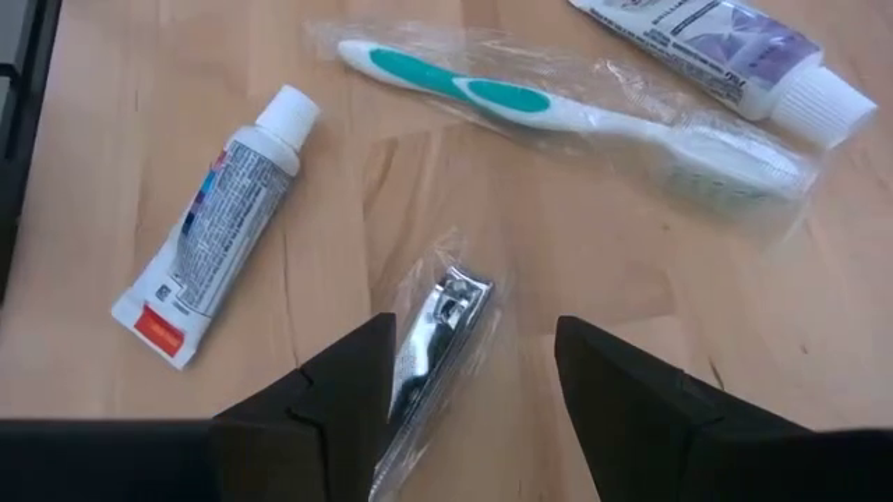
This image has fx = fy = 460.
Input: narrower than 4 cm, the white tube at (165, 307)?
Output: yes
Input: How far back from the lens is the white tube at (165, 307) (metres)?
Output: 0.152 m
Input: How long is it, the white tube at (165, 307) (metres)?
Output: 0.099 m
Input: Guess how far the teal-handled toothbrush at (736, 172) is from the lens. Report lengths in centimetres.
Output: 12.2 cm
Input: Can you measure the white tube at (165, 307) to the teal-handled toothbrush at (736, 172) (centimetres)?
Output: 18.0 cm
